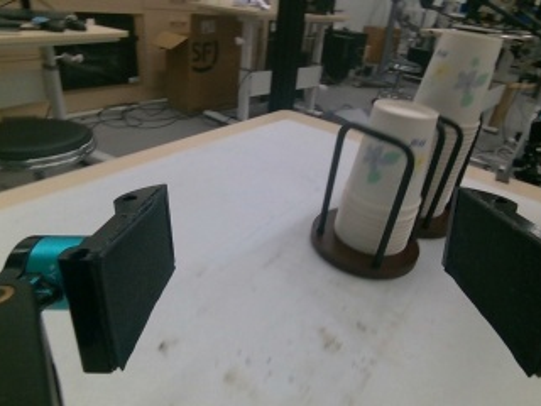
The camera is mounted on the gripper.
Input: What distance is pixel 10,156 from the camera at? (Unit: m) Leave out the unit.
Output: 0.949
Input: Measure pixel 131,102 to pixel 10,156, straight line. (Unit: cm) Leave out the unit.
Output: 186.6
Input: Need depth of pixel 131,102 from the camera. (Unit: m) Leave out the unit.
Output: 2.678
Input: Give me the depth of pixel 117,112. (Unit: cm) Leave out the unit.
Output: 250.2
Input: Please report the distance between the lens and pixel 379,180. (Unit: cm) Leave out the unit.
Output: 31.0
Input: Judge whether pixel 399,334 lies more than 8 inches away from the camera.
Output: Yes.
